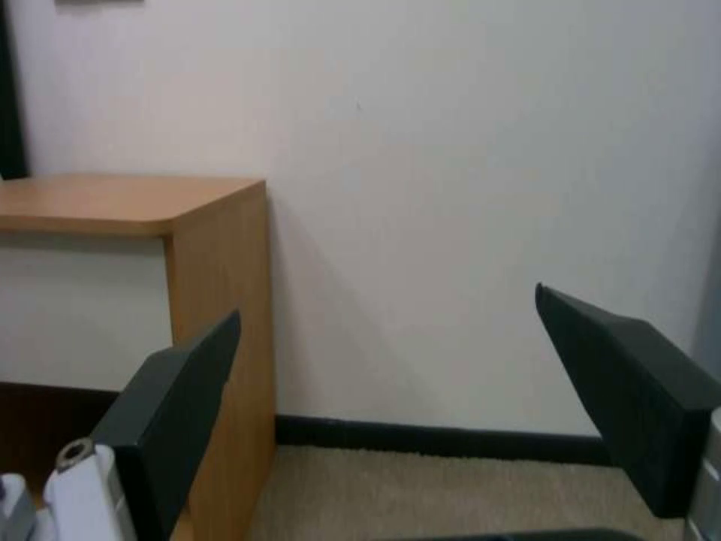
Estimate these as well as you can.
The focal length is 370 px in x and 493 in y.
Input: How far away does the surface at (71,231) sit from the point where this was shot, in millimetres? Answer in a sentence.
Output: The distance from the camera to the surface at (71,231) is 377 mm.
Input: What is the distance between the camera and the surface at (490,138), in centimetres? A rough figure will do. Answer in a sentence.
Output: The surface at (490,138) appears at a camera distance of 65 cm.
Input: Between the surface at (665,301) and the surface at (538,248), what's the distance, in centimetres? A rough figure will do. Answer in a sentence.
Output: The actual distance between the surface at (665,301) and the surface at (538,248) is close to 26 cm.
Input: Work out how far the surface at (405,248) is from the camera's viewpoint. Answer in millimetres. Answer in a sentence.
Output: The distance from the camera to the surface at (405,248) is 705 mm.
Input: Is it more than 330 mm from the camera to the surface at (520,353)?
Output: yes
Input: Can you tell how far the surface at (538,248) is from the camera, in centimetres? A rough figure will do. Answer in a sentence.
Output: From where the picture was taken, the surface at (538,248) is about 68 cm away.
